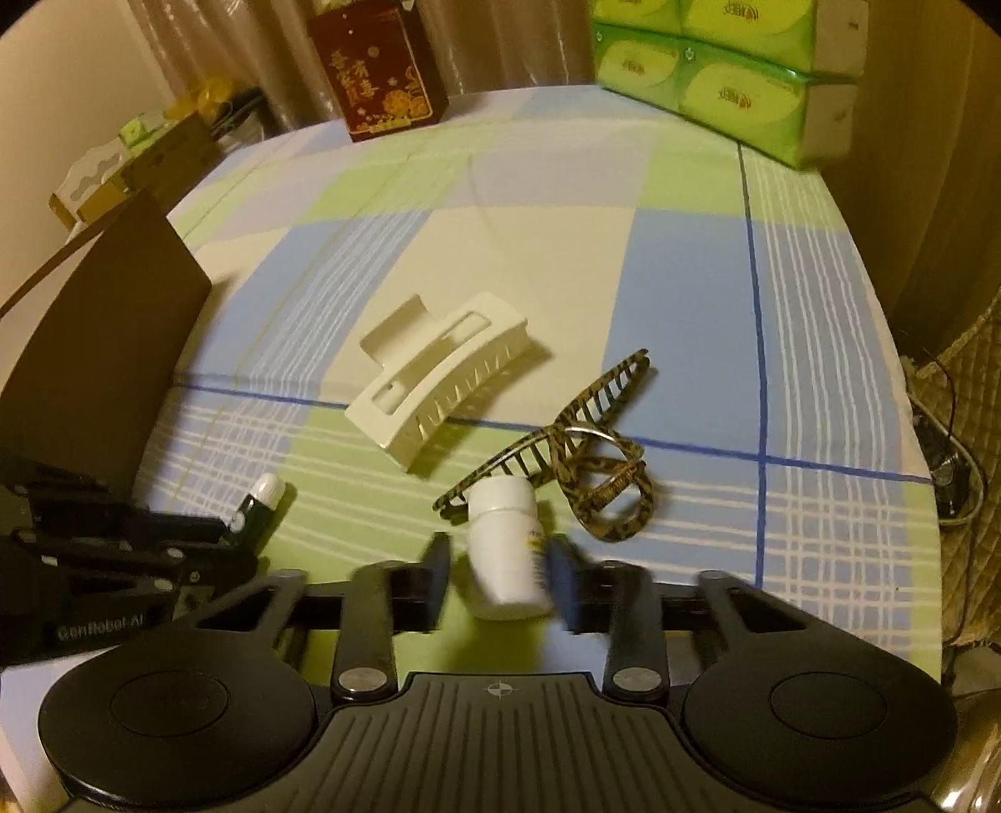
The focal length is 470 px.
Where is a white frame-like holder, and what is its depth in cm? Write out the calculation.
Position in the image: (432, 363)
Edges: (386, 319), (466, 397)
Span in pixels = sqrt((466 - 386)**2 + (397 - 319)**2) = 112 px
Actual span ~ 5.1 cm
Depth = focal length * actual span / span in pixels = 470 * 5.1 / 112 = 21.4 cm
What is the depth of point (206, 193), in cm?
50.6
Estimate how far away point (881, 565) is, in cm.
13.5
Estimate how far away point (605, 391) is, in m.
0.200
